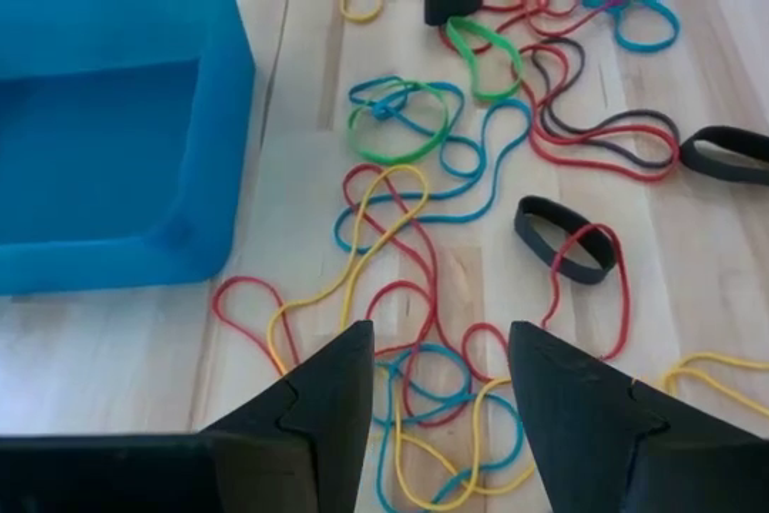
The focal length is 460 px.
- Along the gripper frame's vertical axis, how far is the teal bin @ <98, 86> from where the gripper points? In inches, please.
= up: 2.4
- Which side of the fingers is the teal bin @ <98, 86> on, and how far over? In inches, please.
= left: 8.6
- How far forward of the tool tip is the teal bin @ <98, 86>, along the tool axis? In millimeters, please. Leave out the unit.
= 238
